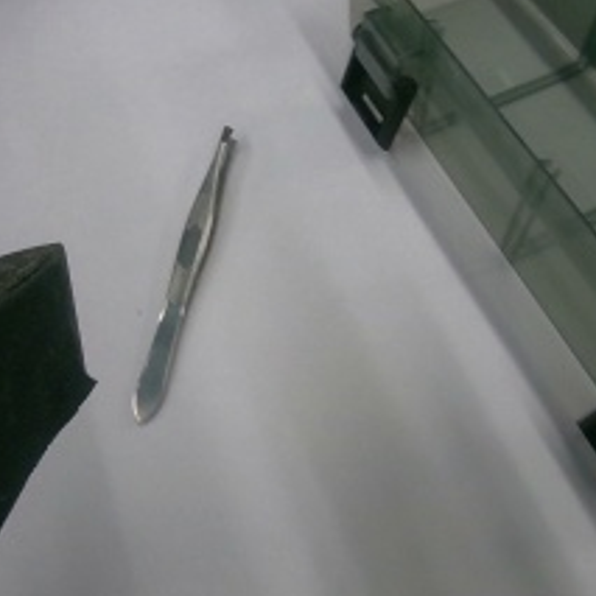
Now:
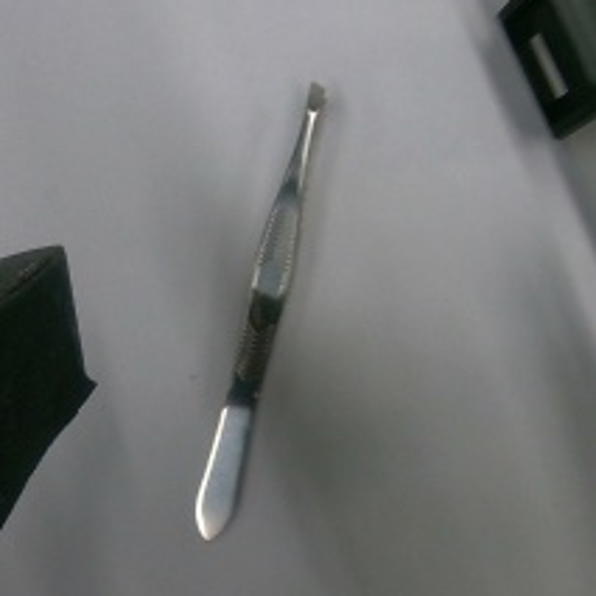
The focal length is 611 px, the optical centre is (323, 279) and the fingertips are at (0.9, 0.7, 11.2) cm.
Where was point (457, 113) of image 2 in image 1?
[321, 144]
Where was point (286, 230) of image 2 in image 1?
[206, 210]
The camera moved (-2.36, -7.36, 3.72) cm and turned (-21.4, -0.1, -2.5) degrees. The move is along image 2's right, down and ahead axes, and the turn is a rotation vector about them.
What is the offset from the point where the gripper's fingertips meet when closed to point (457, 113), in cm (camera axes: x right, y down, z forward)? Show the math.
Match in image 1: (321, 144)
Lens distortion: small
With the camera's turn undone = (321, 144) rotated by (21.4, 0.1, 2.5) degrees = (334, -131)
Parallax in y = -131 - 113 = -244 px
Pixels from centre = -131 - 279 = -410 px
Depth = (focal length · move down - pixels from centre · move ahead) / parallax = (611 · (-7.36) - (-410) · 3.72) / (-244) = (-4496.96 - (-1525.2)) / (-244) = -2971.76 / (-244) = 12.2 cm
Right of the camera = (x - centre x) · depth / focal length = (457 - 323) · 12.2 / 611 = 2.7 cm
Down from the camera = (y - centre y) · depth / focal length = (113 - 279) · 12.2 / 611 = -3.3 cm
From the fingertips = (right, down, depth) - fingertips = (2.7, -3.3, 12.2) - (0.9, 0.7, 11.2) = (1.8, -4.0, 1.0) cm
Is that point where the fingertips would close? no
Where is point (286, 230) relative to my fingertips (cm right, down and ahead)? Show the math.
Match in image 1: (206, 210)
Lens distortion: small
With the camera's turn undone = (206, 210) rotated by (21.4, 0.1, 2.5) degrees = (201, -50)
Parallax in y = -50 - 230 = -280 px
Pixels from centre = -50 - 279 = -329 px
Depth = (focal length · move down - pixels from centre · move ahead) / parallax = (611 · (-7.36) - (-329) · 3.72) / (-280) = (-4496.96 - (-1223.88)) / (-280) = -3273.08 / (-280) = 11.7 cm
Right of the camera = (x - centre x) · depth / focal length = (286 - 323) · 11.7 / 611 = -0.7 cm
Down from the camera = (y - centre y) · depth / focal length = (230 - 279) · 11.7 / 611 = -0.9 cm
From the fingertips = (right, down, depth) - fingertips = (-0.7, -0.9, 11.7) - (0.9, 0.7, 11.2) = (-1.6, -1.6, 0.5) cm
Is that point where the fingertips would close? maybe
